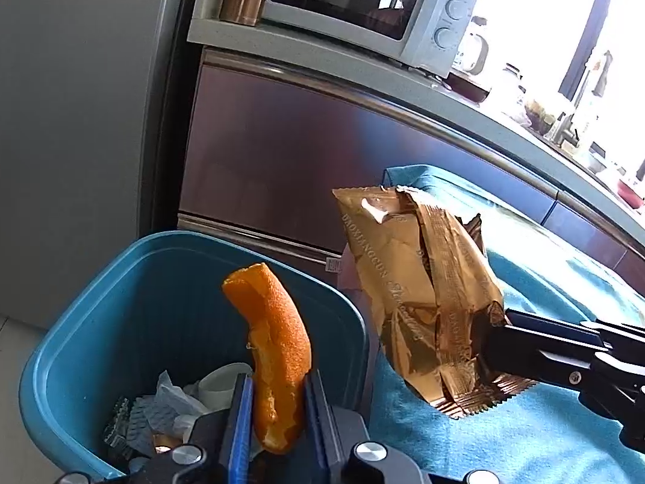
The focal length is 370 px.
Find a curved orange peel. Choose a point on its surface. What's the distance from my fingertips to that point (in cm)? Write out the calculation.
Where the fingertips would meet: at (274, 384), depth ≈ 13.1 cm
Curved orange peel: at (274, 345), depth ≈ 12.3 cm
Ahead = object depth - fingertip depth = 12.3 - 13.1 = -0.8 cm
Right of the fingertips ≈ 0.0 cm
Down from the fingertips ≈ -1.5 cm
Straight-line distance = √(ahead² + right² + down²) = √((-0.8)² + 0.0² + (-1.5)²) = 1.7 cm
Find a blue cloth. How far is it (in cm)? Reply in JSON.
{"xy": [512, 442], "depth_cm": 15.7}
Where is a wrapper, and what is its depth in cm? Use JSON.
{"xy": [422, 297], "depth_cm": 12.9}
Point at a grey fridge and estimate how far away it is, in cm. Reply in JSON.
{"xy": [31, 80], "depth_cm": 43.3}
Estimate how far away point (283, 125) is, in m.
0.574
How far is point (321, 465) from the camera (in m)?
0.079
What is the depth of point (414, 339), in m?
0.127
